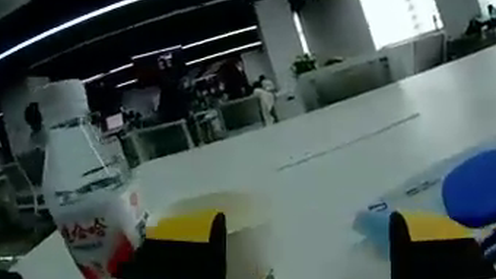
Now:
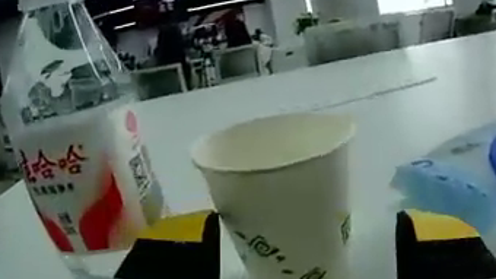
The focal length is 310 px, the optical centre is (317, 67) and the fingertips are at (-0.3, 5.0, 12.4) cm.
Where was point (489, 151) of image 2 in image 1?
[442, 188]
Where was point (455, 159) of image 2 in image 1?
[409, 200]
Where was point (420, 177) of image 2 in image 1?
[376, 220]
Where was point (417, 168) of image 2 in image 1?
[373, 212]
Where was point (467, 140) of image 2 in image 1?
[425, 179]
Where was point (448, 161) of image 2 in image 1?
[402, 202]
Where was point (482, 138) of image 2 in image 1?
[439, 174]
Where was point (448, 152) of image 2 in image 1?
[403, 194]
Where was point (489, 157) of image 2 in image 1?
[442, 193]
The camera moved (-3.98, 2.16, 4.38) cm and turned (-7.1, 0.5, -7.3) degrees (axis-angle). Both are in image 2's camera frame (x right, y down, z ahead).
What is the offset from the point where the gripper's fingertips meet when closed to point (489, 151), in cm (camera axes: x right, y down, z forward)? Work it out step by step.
Same point in image 1: (442, 188)
Lens distortion: too large to triangulate
Depth by eye ≈ 21.1 cm
Right of the camera ≈ 13.6 cm
Down from the camera ≈ 6.6 cm
From the fingertips = (right, down, depth) - fingertips = (13.6, 6.6, 21.1) - (-0.3, 5.0, 12.4) = (13.9, 1.6, 8.7) cm
Between the fingers? no
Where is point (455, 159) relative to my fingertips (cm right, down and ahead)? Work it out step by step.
Same point in image 1: (409, 200)
Lens distortion: too large to triangulate
Depth by eye ≈ 21.4 cm
Right of the camera ≈ 10.7 cm
Down from the camera ≈ 7.1 cm
From the fingertips = (right, down, depth) - fingertips = (10.7, 7.1, 21.4) - (-0.3, 5.0, 12.4) = (11.0, 2.1, 9.0) cm
Between the fingers? no
